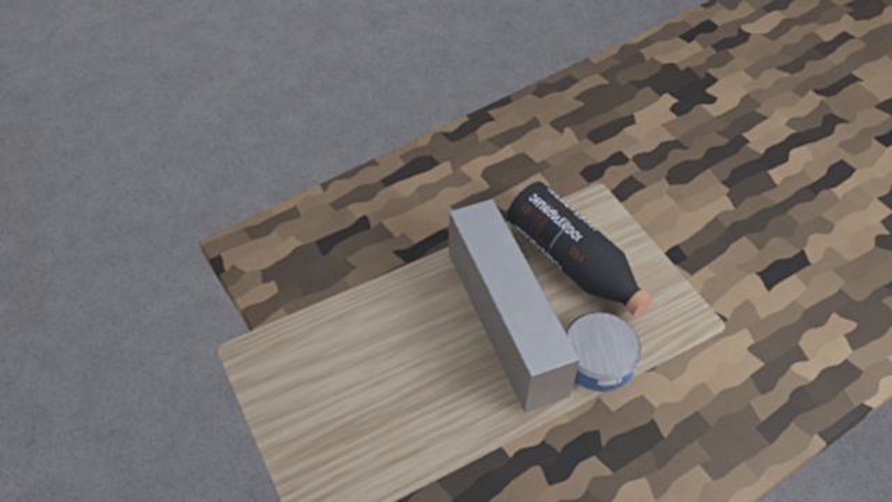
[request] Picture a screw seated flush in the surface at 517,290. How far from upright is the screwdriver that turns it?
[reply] 0 degrees
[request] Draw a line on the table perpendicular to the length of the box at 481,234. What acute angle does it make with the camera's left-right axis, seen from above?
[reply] 21 degrees
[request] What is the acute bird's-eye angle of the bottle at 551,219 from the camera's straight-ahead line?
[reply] 39 degrees
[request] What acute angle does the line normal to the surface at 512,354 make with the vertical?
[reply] 89 degrees
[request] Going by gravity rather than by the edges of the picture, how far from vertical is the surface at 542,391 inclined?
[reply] 0 degrees
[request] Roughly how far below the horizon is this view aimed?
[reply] 53 degrees
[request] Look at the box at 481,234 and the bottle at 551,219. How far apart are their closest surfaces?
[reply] 2.8 centimetres
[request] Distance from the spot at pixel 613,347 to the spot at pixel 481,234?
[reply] 19.0 centimetres
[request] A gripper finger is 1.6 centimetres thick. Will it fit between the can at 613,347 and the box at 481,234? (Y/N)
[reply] N
